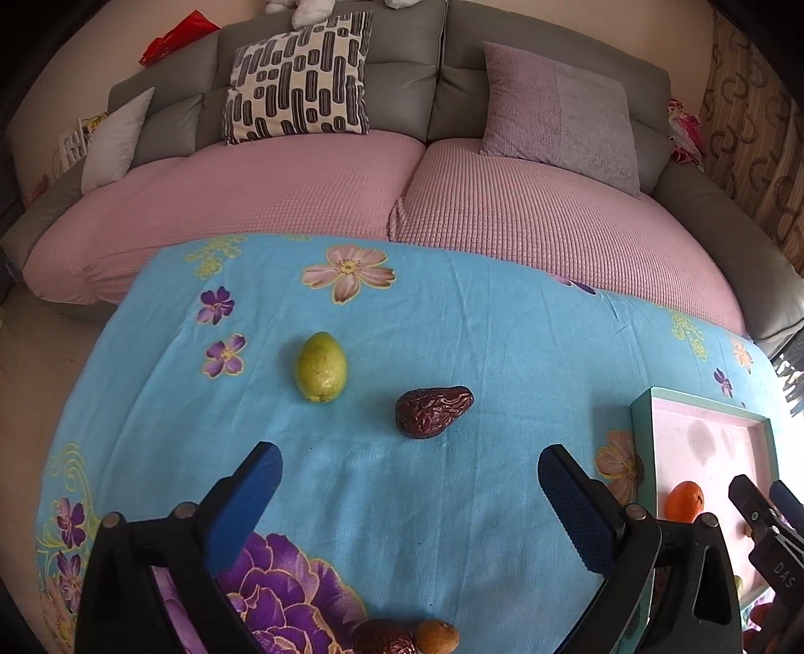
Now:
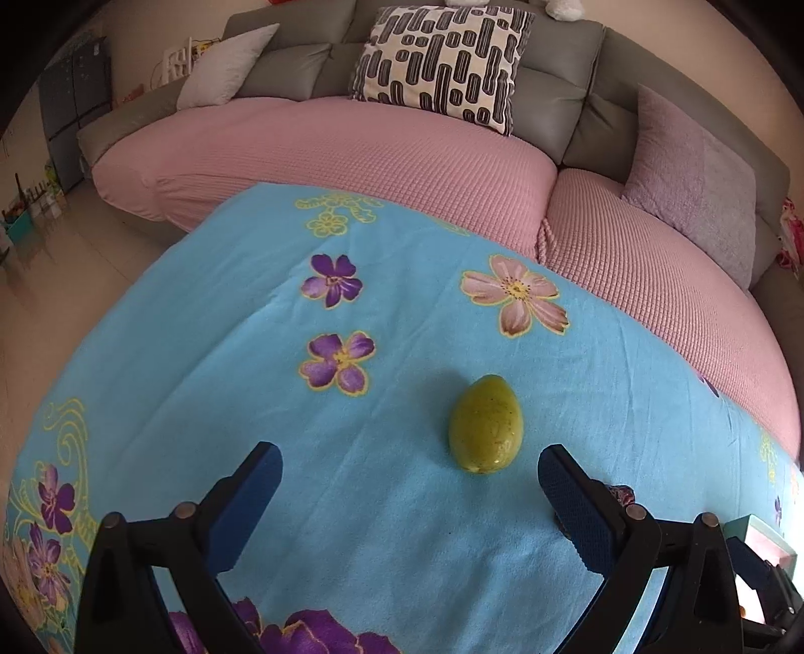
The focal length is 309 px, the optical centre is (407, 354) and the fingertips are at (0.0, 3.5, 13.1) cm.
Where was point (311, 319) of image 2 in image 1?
[205, 336]
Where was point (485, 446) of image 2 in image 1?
[310, 378]
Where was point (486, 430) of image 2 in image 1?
[308, 367]
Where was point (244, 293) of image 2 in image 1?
[162, 334]
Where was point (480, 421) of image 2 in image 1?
[305, 363]
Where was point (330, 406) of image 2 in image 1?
[223, 386]
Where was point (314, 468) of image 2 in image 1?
[218, 426]
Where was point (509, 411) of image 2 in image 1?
[324, 351]
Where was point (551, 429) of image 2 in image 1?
[382, 359]
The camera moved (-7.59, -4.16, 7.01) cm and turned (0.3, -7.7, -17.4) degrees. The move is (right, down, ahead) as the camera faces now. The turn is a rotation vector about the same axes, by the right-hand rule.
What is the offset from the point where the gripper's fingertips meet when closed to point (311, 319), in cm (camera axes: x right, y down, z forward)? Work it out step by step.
Same point in image 1: (205, 336)
Lens distortion: too large to triangulate
Depth by eye ≈ 18.4 cm
Right of the camera ≈ -6.0 cm
Down from the camera ≈ -2.2 cm
Offset = (right, down, depth) - fingertips = (-6.0, -2.2, 18.4) - (0.0, 3.5, 13.1) = (-6.0, -5.7, 5.3) cm
Between the fingers? no
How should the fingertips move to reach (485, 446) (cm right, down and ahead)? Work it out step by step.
Same point in image 1: (310, 378)
Lens distortion: small
Corrected for the turn = (310, 378) rotated by (-0.3, 7.7, 17.4) degrees = (351, 356)
Disparity in x = 351 - 485 = -134 px
Pixels from centre = 351 - 407 = -56 px
Depth = (focal length · move right - pixels from centre · move ahead) / disparity = (309 · (-7.59) - (-56) · 7.01) / (-134) = (-2345.31 - (-392.56)) / (-134) = -1952.75 / (-134) = 14.6 cm
Right of the camera ≈ 3.9 cm
Down from the camera ≈ 4.6 cm
Offset = (right, down, depth) - fingertips = (3.9, 4.6, 14.6) - (0.0, 3.5, 13.1) = (3.9, 1.1, 1.5) cm
Between the fingers? maybe
